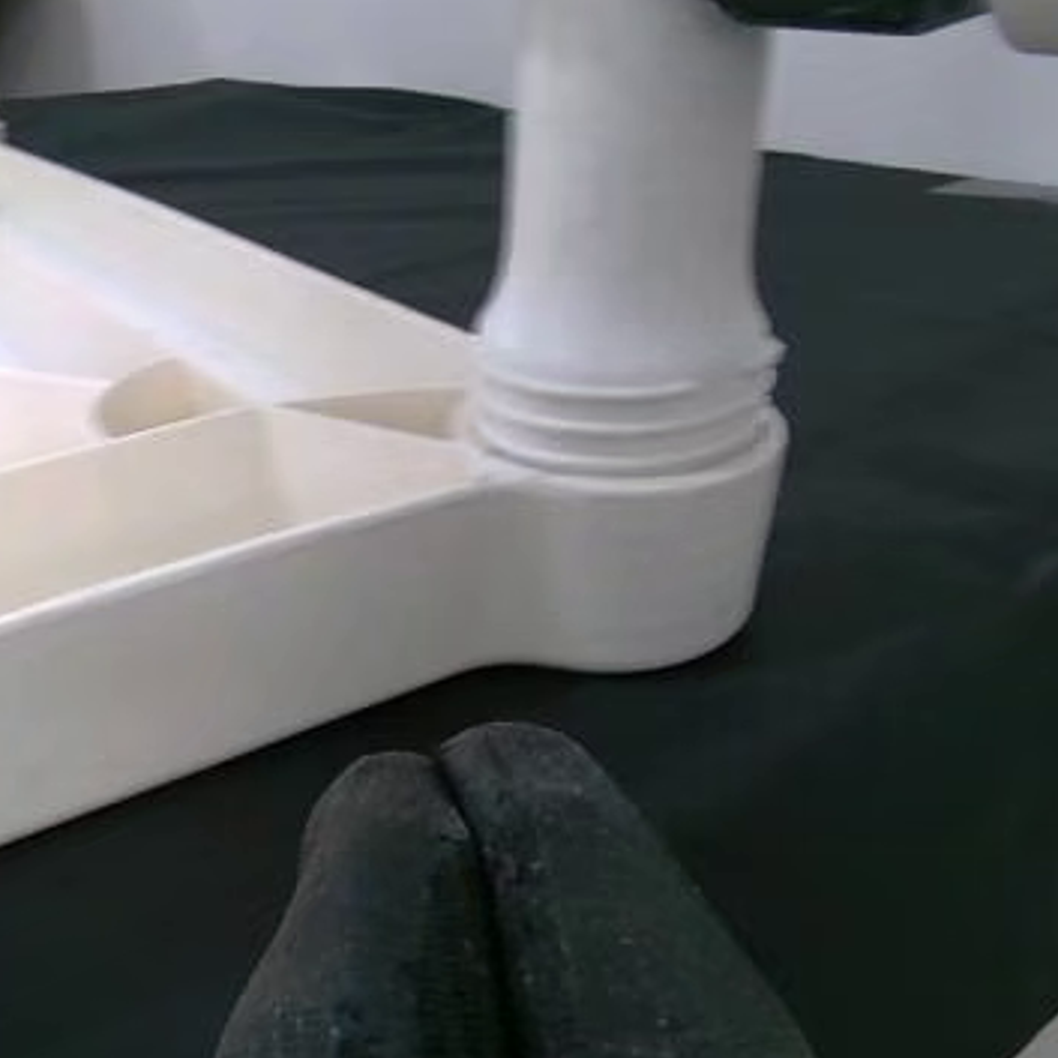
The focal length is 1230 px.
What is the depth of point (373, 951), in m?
0.065
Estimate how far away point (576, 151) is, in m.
0.186
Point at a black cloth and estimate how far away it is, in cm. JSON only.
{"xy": [1017, 690], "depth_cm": 23.0}
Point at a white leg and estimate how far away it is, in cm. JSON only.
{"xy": [630, 352], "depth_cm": 19.6}
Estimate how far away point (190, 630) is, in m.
0.190
